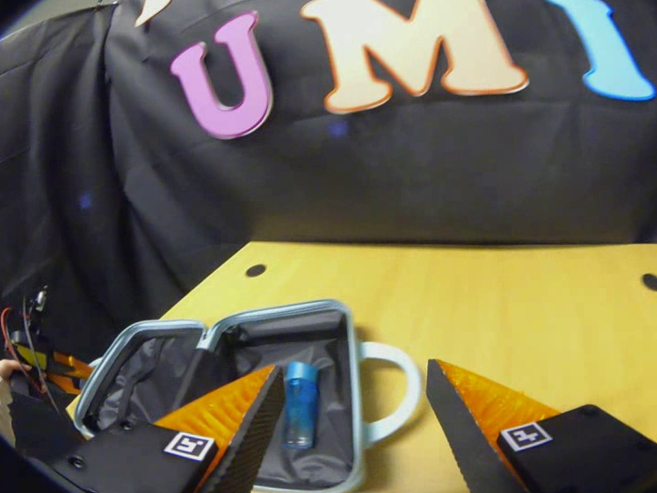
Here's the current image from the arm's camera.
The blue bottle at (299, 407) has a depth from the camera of 30.7 centimetres.
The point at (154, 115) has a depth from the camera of 61.3 centimetres.
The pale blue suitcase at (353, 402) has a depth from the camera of 27.2 centimetres.
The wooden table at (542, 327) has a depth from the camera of 32.7 centimetres.
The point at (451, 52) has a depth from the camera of 35.1 centimetres.
